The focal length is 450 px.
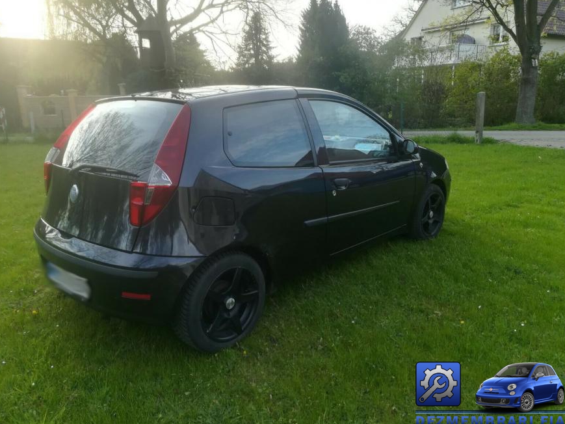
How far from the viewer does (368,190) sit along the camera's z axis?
3.83 meters

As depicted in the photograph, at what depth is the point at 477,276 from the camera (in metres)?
3.99

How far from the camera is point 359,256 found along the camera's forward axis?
4418 millimetres

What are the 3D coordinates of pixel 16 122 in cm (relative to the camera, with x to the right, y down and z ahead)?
(-1733, -583, 2947)

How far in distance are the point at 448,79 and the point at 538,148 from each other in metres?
10.8

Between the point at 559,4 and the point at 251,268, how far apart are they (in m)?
28.1

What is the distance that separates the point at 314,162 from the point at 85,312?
6.64 ft

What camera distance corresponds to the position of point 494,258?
4.36 m

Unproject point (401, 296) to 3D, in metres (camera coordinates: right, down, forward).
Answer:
(0.97, 0.68, 3.66)

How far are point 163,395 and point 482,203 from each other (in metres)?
5.19

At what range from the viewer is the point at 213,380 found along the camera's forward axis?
264 cm

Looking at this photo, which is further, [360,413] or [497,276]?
[497,276]

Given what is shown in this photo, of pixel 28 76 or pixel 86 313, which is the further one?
pixel 28 76

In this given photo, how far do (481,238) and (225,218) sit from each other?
3.32 metres

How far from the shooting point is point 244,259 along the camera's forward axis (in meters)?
2.88

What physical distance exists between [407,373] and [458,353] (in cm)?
43

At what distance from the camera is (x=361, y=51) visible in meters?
18.5

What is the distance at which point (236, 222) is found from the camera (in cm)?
280

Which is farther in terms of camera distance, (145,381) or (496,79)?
(496,79)

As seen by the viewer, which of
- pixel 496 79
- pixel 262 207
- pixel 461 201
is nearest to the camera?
pixel 262 207

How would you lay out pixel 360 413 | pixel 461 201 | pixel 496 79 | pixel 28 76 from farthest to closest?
pixel 28 76 > pixel 496 79 > pixel 461 201 > pixel 360 413

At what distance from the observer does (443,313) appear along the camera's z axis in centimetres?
338

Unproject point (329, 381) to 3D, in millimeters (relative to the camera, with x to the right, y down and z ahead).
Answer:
(272, 983, 2616)
